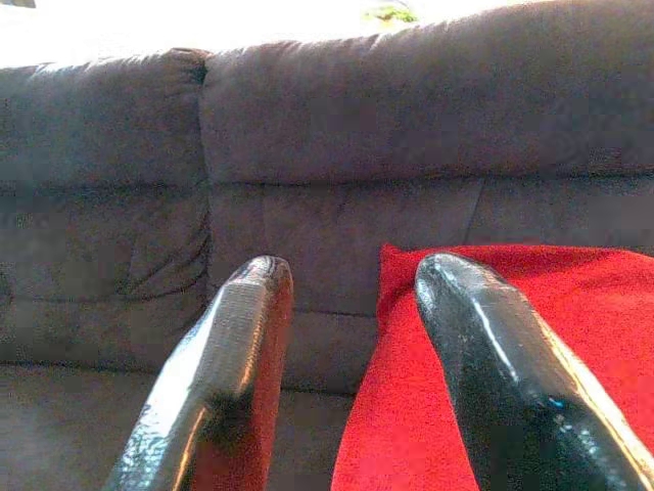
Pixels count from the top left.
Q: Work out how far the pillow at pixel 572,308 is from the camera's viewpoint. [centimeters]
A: The depth is 42.1 centimeters.
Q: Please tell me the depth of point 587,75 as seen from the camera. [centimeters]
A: Roughly 46.2 centimeters.
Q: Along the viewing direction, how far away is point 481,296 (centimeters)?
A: That's 7.1 centimeters.
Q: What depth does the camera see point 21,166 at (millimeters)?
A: Roughly 641 millimeters from the viewpoint.
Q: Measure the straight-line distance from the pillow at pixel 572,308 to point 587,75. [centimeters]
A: About 26.1 centimeters.
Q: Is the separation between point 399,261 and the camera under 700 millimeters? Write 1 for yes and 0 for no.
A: 1
